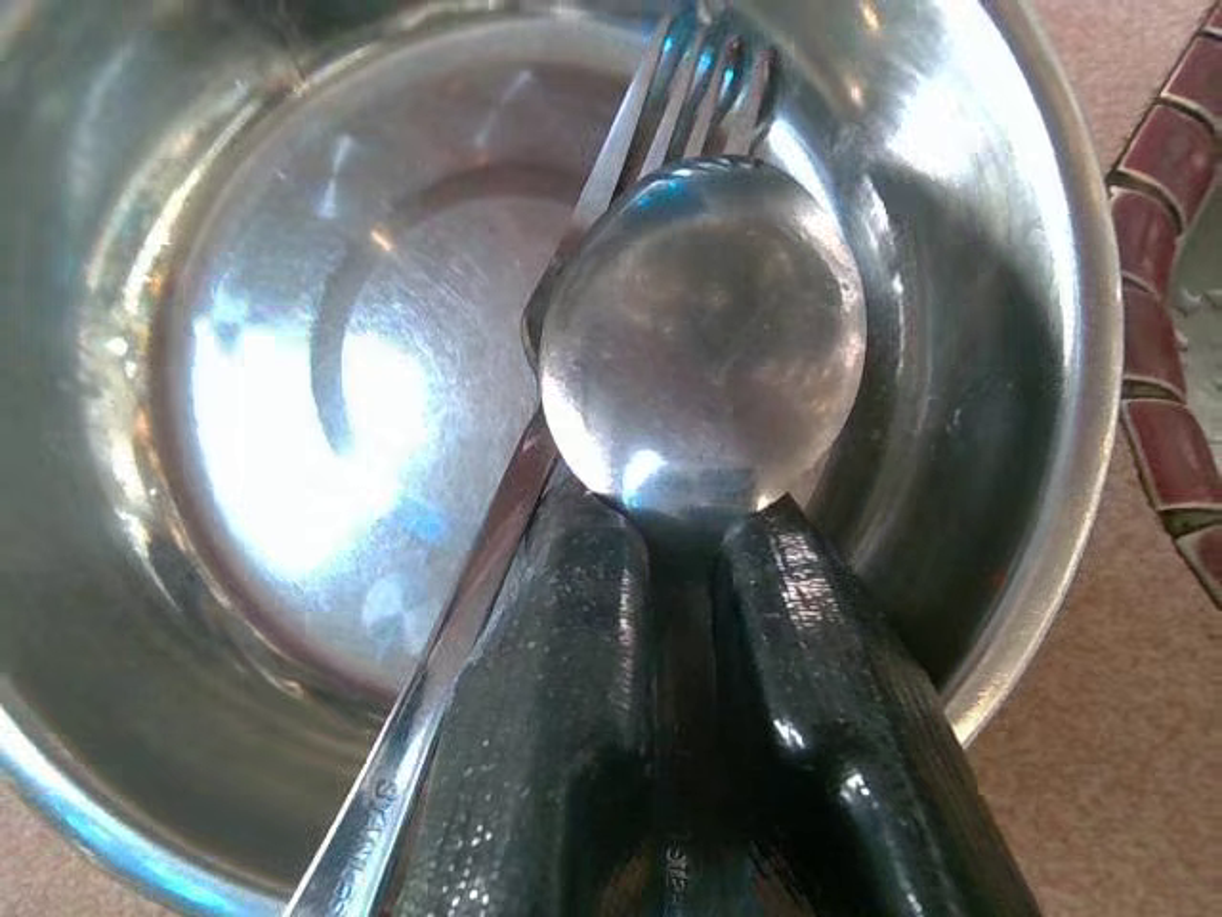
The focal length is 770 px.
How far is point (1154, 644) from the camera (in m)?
0.107
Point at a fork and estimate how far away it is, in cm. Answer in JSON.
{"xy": [650, 115], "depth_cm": 12.6}
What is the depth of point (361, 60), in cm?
13.7
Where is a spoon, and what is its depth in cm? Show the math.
Position in the image: (695, 344)
Edges: (670, 516), (739, 160)
Size in pixels = sqrt((739 - 670)^2 + (516 - 160)^2) = 363 px
Real size: about 4.1 cm
Distance = focal length * real size / size in pixels = 770 * 4.1 / 363 = 8.7 cm
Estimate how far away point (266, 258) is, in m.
0.137
